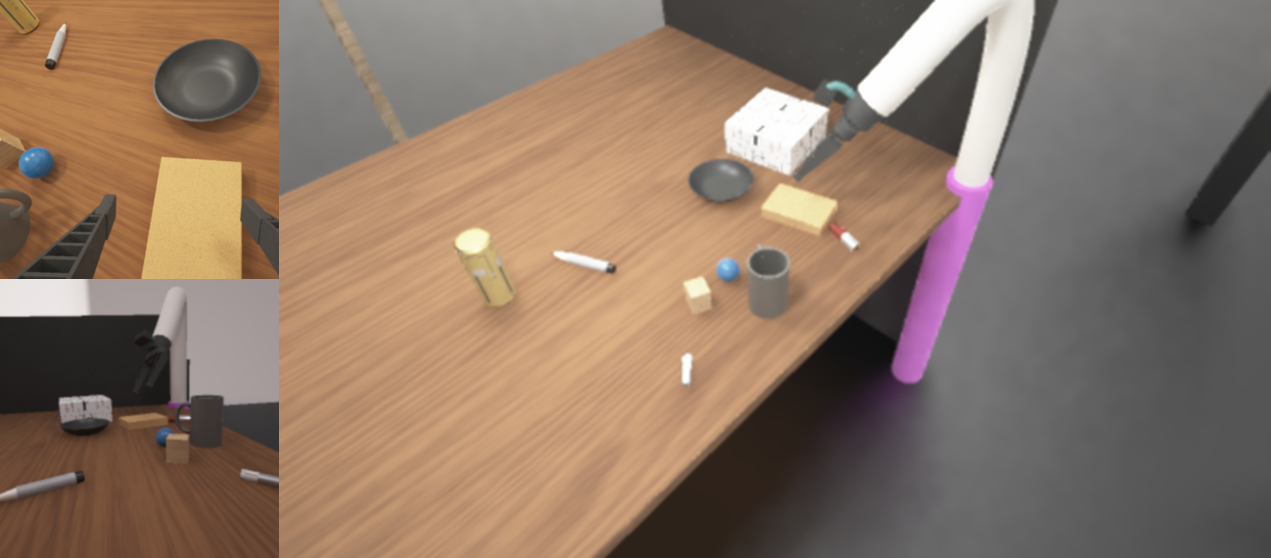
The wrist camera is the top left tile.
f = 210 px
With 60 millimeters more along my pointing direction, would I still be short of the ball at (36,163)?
Yes
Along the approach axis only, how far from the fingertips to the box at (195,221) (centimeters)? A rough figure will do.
6 centimeters
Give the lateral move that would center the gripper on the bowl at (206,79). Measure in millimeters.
Right 56 millimeters
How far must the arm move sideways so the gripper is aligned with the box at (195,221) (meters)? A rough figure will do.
Right 0.02 meters
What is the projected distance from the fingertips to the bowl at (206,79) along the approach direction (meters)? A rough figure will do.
0.18 meters
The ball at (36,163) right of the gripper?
No
